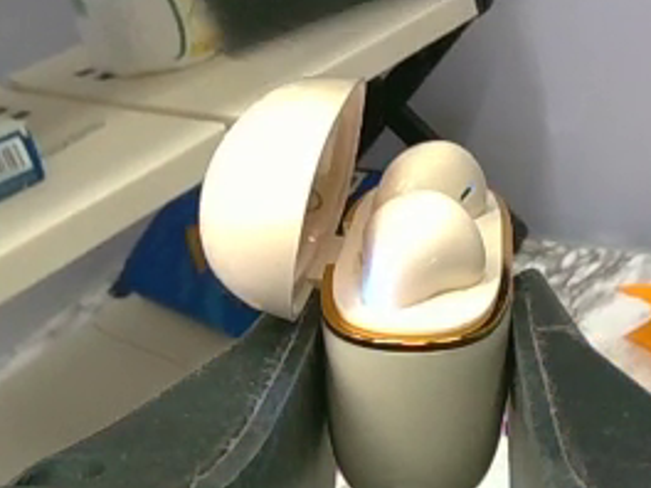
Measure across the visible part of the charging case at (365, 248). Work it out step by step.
Real size ≈ 5.1 cm
Edge pixels: (269, 97), (494, 450)
Size in pixels = sqrt((494 - 269)^2 + (450 - 97)^2) = 419 px
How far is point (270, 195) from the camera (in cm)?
10.7
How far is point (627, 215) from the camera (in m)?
0.817
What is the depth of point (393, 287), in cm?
11.0
